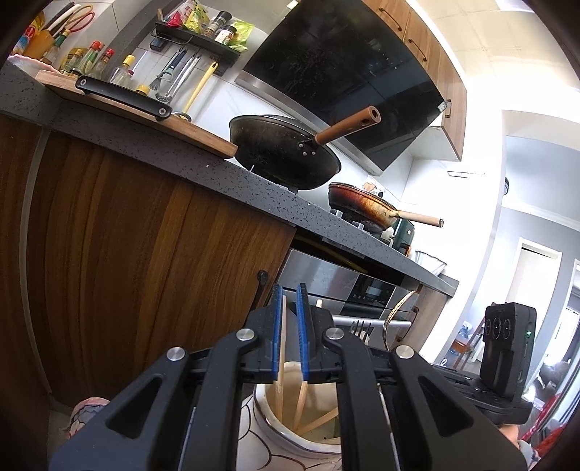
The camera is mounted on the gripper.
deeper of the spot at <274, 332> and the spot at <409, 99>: spot at <409, 99>
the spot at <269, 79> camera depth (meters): 0.726
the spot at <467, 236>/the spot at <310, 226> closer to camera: spot at <310, 226>
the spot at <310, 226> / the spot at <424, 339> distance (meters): 1.071
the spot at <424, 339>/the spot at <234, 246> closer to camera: spot at <234, 246>
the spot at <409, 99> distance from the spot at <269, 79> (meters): 0.679
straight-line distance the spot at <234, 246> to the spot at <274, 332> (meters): 0.276
